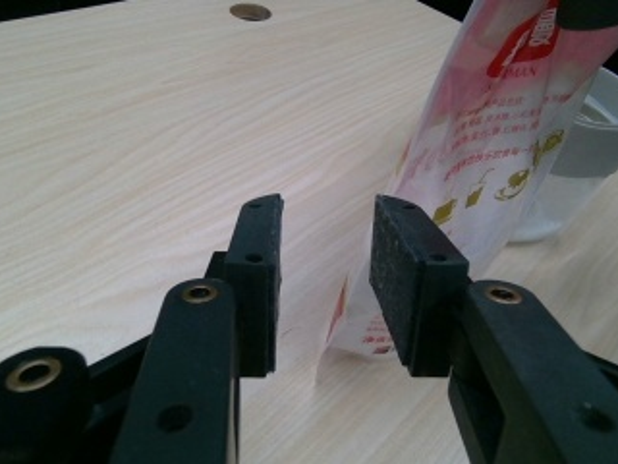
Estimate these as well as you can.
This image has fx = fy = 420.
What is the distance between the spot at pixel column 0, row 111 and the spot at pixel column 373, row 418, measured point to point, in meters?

0.343 m.

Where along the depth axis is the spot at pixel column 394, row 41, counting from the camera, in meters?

0.501 m.

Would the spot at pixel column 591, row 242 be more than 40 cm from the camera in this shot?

No.

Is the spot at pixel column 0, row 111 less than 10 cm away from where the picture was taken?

No.

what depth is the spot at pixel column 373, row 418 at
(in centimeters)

21.0 cm.

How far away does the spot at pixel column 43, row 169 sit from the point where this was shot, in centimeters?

28.2 cm.

